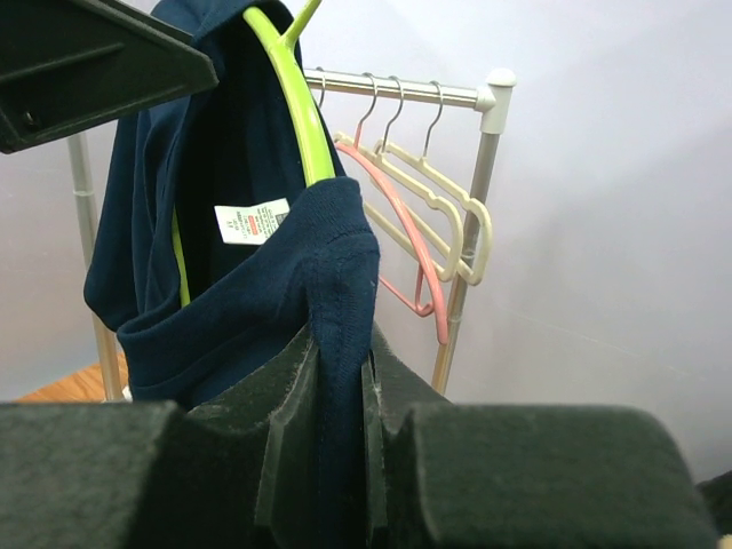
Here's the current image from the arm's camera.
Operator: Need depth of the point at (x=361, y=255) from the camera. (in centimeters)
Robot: approx. 12.0 centimetres
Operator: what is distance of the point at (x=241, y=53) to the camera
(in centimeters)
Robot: approx. 21.6 centimetres
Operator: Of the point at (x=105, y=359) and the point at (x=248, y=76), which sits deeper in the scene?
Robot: the point at (x=105, y=359)
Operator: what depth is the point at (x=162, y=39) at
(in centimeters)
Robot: approx. 17.4 centimetres
